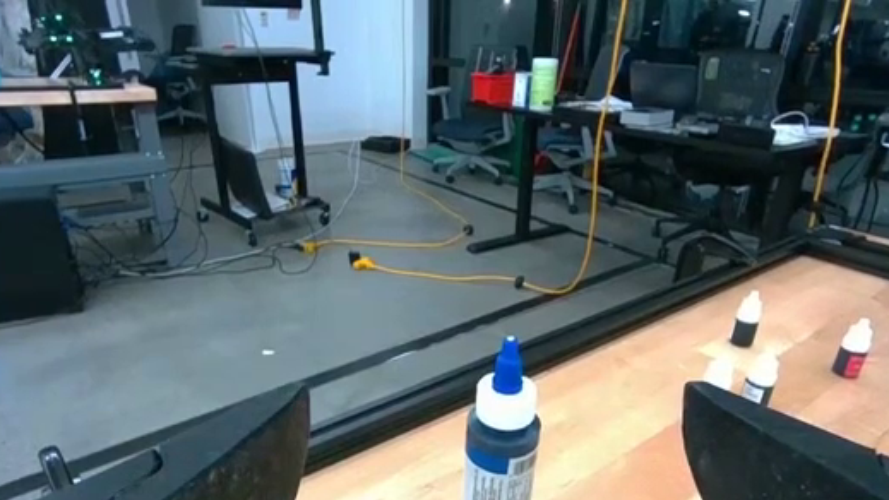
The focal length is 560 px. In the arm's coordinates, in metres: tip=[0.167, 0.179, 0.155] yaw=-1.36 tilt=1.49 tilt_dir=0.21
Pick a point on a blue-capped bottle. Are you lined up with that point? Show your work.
Blue-capped bottle: at (502, 422)
Where the gripper would land if it went straight down: below the image
Offset right in the image: about 0.017 m
Offset up in the image: about 0.111 m
Image right, in the arm's axes = (cos(yaw), sin(yaw)) = (cos(-1.36), sin(-1.36)) = (0.209, -0.978)
Image up, in the arm's axes = (-sin(yaw), cos(yaw)) = (0.978, 0.209)
Move = offset right * image right + offset up * image up = 0.017 * (0.209, -0.978) + 0.111 * (0.978, 0.209) = (0.112, 0.007) m
Target = tip + move = (0.167, 0.179) + (0.112, 0.007) = (0.279, 0.186) m
Distance to move = sqrt(0.112^2 + 0.007^2) = 0.112 m
Lined up (within 0.02 m)? 0.112 >= 0.02, so no
